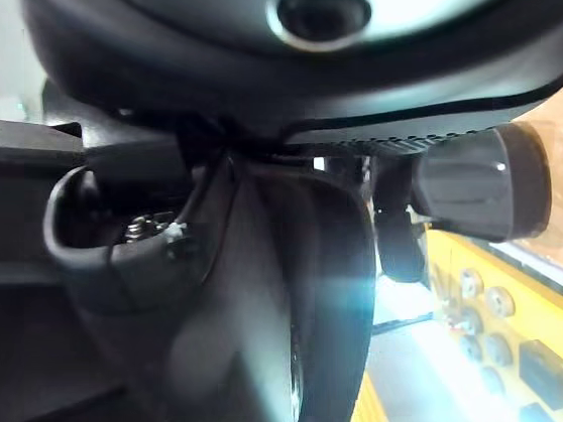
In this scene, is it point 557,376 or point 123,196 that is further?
point 557,376

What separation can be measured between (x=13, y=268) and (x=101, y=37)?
45 mm

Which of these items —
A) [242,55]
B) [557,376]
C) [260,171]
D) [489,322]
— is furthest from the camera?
[489,322]

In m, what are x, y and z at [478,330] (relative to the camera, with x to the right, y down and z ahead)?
(0.580, 0.354, 0.876)

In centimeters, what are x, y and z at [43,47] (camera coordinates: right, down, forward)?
(-4.0, -2.7, 5.1)

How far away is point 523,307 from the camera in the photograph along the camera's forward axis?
719 mm

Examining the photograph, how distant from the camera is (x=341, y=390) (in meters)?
0.101

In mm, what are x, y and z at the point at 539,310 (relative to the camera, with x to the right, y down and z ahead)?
(592, 230, 678)

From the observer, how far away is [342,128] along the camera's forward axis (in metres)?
0.063

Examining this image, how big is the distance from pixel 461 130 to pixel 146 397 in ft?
0.288

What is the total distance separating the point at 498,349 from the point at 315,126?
1024 millimetres

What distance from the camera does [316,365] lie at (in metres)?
0.097

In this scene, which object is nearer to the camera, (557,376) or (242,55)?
(242,55)

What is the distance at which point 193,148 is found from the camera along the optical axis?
0.205ft

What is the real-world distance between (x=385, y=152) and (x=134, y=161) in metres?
0.062

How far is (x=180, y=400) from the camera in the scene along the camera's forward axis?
0.063m

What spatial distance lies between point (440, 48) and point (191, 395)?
78mm

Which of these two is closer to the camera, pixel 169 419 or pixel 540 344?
pixel 169 419

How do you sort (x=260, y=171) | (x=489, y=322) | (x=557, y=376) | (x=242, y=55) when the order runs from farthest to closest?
(x=489, y=322)
(x=557, y=376)
(x=260, y=171)
(x=242, y=55)

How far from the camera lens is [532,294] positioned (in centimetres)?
68.9

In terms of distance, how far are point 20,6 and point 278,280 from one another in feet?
0.234

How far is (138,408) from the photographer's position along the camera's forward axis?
68 mm

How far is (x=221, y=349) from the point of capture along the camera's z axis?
6.1 cm
